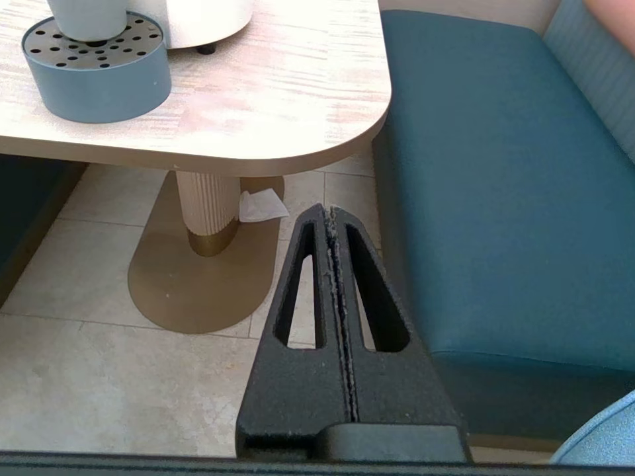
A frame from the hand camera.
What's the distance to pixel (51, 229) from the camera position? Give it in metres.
About 1.143 metres.
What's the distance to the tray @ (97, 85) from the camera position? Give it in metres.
About 0.339 metres.
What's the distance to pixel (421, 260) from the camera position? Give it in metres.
About 0.715 metres.
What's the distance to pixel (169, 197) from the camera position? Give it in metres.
About 1.277 metres.
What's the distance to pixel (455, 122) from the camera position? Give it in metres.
About 0.944 metres.
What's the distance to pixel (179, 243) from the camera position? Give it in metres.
About 1.165 metres.
